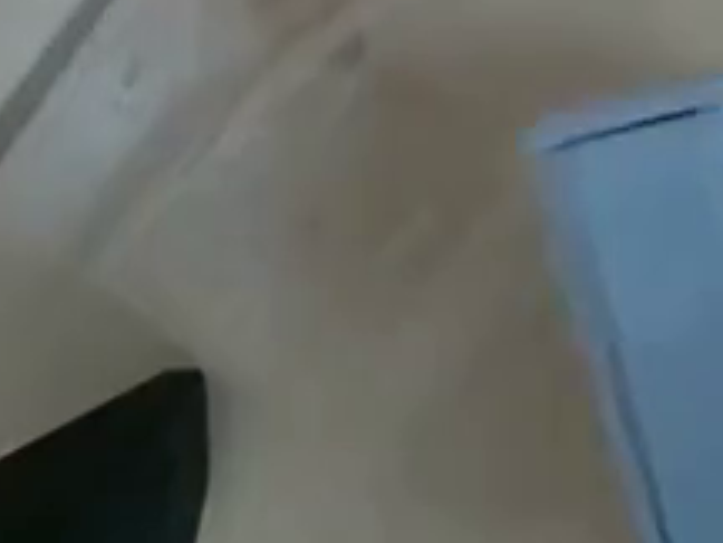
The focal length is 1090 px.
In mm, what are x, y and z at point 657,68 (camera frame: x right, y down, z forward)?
(29, -20, 104)

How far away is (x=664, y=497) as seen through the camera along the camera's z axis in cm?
9.4

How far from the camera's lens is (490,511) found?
4.30 inches

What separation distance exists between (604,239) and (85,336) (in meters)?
0.050

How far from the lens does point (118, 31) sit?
0.341 feet

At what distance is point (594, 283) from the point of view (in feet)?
0.304

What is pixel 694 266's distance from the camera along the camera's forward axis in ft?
0.301

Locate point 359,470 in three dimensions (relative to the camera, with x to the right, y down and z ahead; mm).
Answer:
(0, 19, 109)

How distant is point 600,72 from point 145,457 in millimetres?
55

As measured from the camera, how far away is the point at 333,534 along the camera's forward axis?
0.109 metres

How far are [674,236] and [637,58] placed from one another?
22 millimetres

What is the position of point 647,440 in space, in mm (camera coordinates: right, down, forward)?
(25, 15, 94)

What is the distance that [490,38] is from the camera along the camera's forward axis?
10.4cm

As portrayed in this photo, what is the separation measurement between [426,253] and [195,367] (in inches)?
0.97

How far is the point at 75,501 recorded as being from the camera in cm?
8.1

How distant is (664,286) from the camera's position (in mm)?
92
